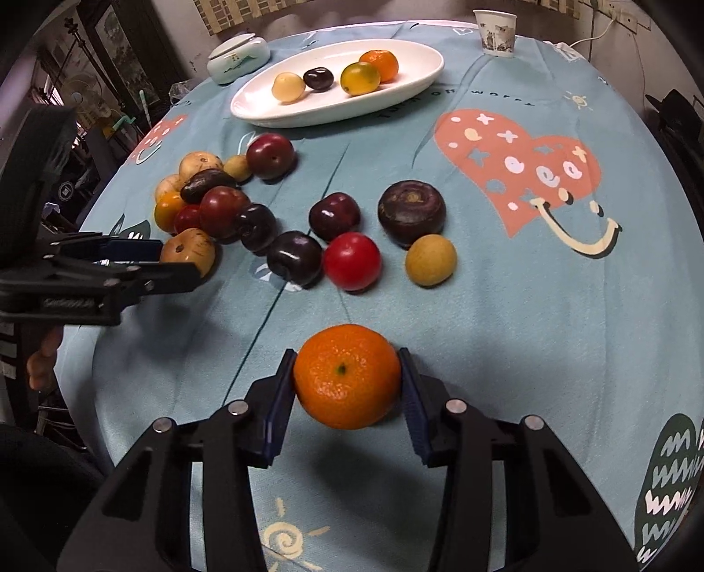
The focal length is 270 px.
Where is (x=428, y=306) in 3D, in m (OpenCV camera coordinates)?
(0.042, 0.010, 0.139)

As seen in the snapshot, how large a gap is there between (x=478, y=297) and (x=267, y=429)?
0.12 metres

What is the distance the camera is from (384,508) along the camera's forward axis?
3.88 inches

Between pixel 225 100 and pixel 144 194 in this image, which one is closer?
pixel 144 194

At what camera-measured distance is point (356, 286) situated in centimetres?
13.9

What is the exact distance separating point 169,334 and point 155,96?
174.3cm

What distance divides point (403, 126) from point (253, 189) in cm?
14.0

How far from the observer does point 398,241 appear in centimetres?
15.0

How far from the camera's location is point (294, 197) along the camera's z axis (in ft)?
0.63

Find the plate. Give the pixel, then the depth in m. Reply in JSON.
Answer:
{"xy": [396, 94], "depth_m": 0.184}

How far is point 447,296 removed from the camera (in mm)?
138

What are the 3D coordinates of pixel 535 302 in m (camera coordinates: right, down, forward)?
(0.103, 0.008, 0.124)

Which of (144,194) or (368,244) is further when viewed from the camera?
(144,194)

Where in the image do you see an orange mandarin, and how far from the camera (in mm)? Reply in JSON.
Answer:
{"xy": [347, 375], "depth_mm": 92}

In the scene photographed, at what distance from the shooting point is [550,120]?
0.17 metres

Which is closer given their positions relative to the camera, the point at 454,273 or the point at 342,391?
the point at 342,391

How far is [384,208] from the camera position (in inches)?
5.89

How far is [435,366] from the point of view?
0.410ft

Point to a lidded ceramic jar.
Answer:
[237,60]

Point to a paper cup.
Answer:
[494,32]

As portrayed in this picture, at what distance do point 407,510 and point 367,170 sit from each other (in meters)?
0.21
